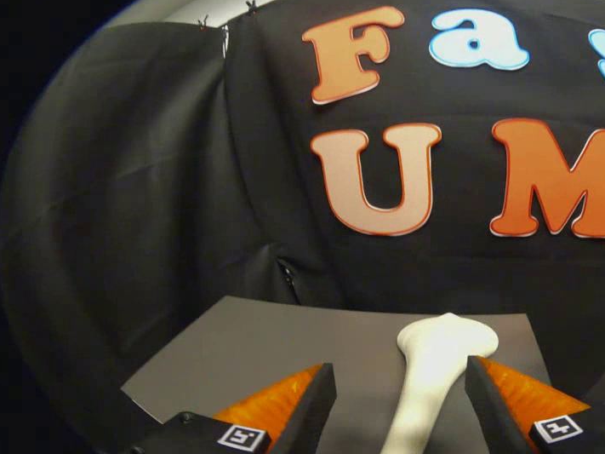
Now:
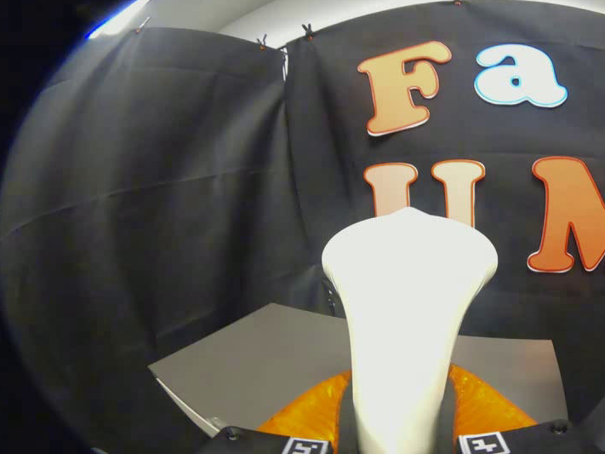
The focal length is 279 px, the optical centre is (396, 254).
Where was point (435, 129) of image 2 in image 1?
[386, 93]
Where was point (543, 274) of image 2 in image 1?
[507, 238]
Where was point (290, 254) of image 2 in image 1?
[240, 238]
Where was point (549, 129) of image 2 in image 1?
[509, 92]
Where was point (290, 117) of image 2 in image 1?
[230, 95]
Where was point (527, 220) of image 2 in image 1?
[488, 183]
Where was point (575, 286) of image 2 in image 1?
[541, 250]
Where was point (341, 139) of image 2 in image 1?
[286, 112]
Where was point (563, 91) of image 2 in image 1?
[525, 55]
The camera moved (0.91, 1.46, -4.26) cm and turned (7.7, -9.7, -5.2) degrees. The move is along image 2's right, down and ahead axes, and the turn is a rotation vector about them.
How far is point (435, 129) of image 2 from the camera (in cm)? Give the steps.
In image 1: (386, 93)
Lens distortion: too large to triangulate
Depth by eye ≈ 68.1 cm
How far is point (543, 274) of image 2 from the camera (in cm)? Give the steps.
In image 1: (507, 238)
Lens distortion: too large to triangulate
Depth by eye ≈ 63.3 cm
